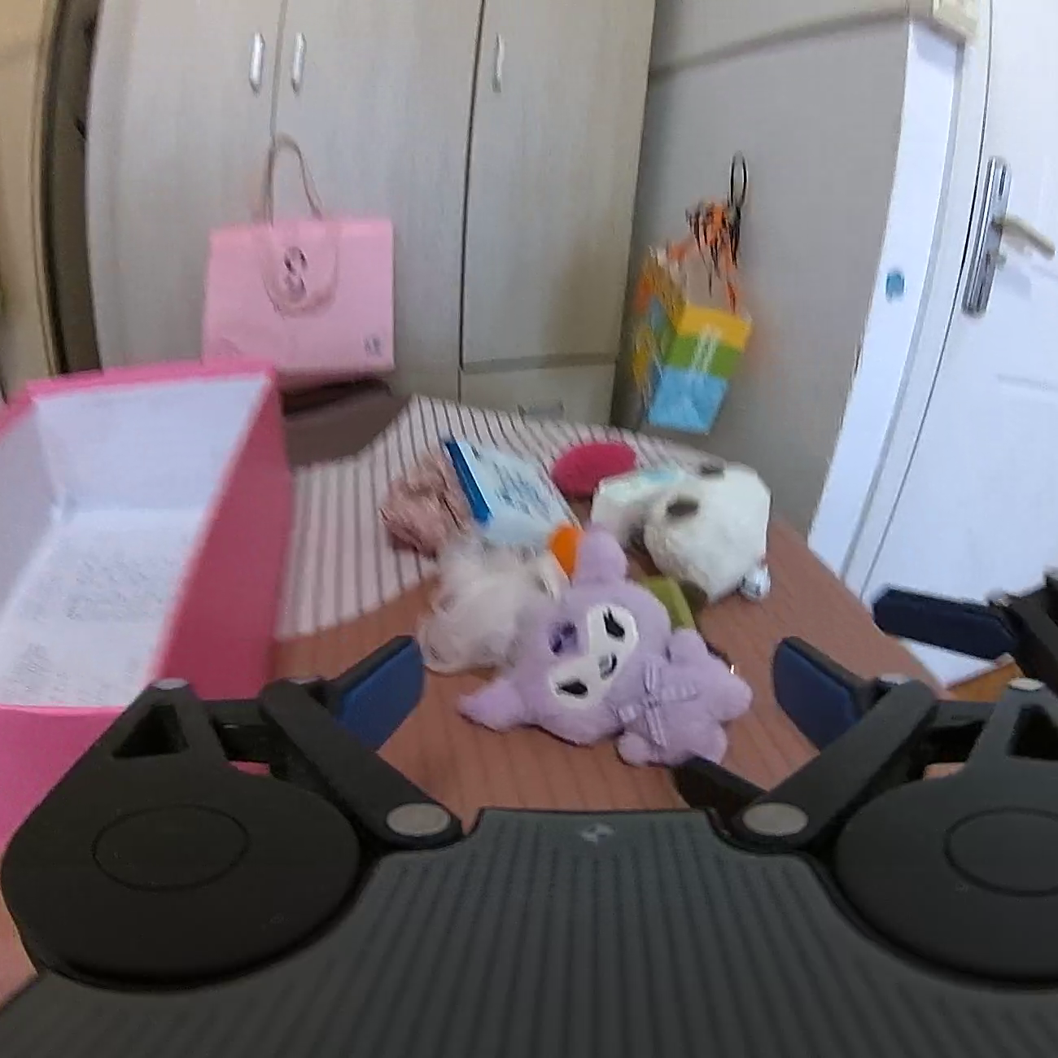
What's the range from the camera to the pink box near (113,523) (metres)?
about 0.34 metres
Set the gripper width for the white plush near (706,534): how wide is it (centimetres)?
about 7 centimetres
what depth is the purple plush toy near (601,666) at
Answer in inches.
about 10 inches
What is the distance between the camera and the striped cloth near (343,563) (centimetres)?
about 36 centimetres
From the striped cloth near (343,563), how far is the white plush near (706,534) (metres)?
about 0.22 metres
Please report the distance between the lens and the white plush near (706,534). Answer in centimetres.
about 35 centimetres
